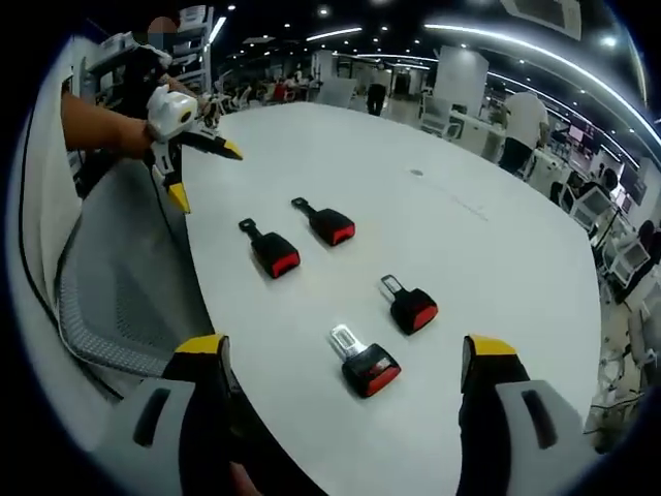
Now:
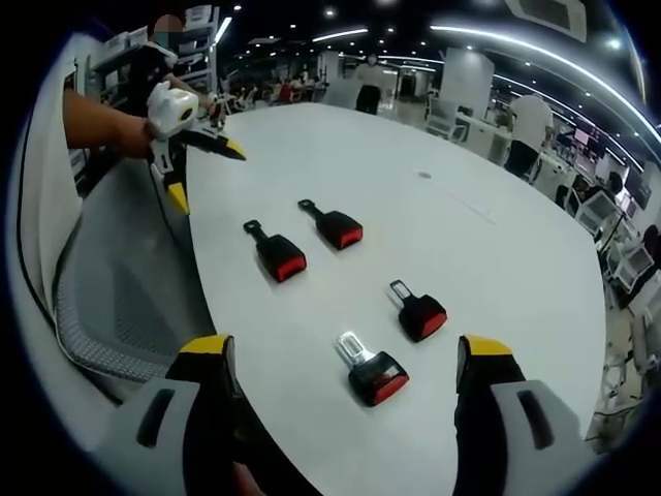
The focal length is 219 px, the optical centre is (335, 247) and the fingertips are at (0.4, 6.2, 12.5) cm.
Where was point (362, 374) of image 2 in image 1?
[355, 366]
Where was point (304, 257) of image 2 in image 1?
[297, 254]
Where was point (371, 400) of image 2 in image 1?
[364, 391]
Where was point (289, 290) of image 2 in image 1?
[283, 286]
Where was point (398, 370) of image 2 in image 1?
[389, 361]
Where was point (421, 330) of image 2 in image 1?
[413, 322]
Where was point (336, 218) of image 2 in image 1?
[329, 216]
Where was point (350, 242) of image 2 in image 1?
[342, 238]
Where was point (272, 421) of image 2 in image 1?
[270, 416]
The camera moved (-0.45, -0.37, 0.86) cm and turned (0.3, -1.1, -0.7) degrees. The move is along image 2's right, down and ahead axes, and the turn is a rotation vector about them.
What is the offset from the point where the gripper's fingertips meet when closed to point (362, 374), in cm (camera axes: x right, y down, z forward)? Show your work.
In image 1: (355, 366)
Lens distortion: too large to triangulate
Depth ~ 19.4 cm
Right of the camera ~ 2.7 cm
Down from the camera ~ 12.9 cm
Offset = (right, down, depth) - fingertips = (2.7, 12.9, 19.4) - (0.4, 6.2, 12.5) = (2.3, 6.7, 6.9) cm
If I closed now, would that point be between the fingertips? no
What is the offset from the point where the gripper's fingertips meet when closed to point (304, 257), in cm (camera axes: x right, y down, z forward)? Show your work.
In image 1: (297, 254)
Lens distortion: small
Corrected for the turn = (297, 254) rotated by (-0.3, 1.1, 0.7) degrees = (301, 255)
Parallax in x = 301 - 304 = -3 px, too small to triangulate
Depth ~ 30.7 cm
Right of the camera ~ -4.5 cm
Down from the camera ~ 1.5 cm
Offset = (right, down, depth) - fingertips = (-4.5, 1.5, 30.7) - (0.4, 6.2, 12.5) = (-4.9, -4.7, 18.2) cm
If I closed now, would that point be between the fingertips? no
